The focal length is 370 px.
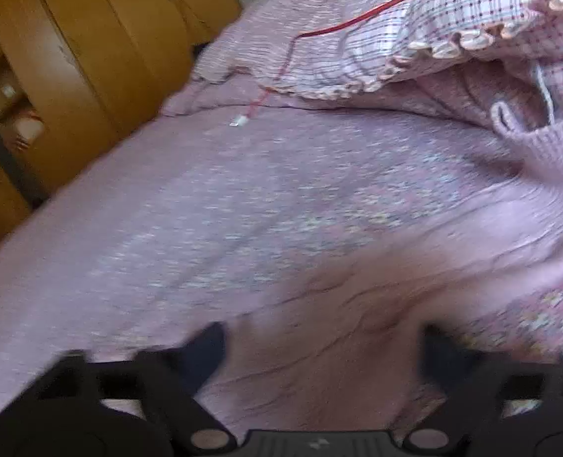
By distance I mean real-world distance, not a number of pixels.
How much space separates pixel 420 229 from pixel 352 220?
0.157ft

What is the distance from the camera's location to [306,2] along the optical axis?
727 millimetres

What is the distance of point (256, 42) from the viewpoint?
62.0 centimetres

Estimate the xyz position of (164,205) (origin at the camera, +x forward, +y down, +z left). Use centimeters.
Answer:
(41.0, -2.7, 13.6)

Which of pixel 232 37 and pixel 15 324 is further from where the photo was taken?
pixel 232 37

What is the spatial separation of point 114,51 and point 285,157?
8.461 feet

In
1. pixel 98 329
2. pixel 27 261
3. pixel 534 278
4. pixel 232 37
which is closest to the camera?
pixel 534 278

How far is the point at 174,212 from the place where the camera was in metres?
0.377

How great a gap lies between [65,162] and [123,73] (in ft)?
2.513

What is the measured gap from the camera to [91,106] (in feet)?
7.543

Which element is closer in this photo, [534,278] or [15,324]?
[534,278]

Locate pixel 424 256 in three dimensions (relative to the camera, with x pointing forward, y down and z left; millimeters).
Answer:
(173, 14, -71)

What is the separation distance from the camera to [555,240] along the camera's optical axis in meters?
0.140

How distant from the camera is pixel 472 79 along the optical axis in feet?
0.729

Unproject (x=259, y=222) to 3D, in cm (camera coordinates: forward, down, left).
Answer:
(27.7, -0.4, 1.6)

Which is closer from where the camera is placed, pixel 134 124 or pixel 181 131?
pixel 181 131

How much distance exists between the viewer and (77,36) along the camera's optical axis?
209.5cm

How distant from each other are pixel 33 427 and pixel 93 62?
2814 millimetres

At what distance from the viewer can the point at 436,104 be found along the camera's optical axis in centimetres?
27.8

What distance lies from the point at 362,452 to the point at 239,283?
18.2 cm

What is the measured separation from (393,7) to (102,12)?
274.4 cm

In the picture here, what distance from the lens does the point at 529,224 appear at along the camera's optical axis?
154 mm

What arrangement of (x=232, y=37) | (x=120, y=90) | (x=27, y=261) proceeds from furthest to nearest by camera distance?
(x=120, y=90) > (x=232, y=37) > (x=27, y=261)
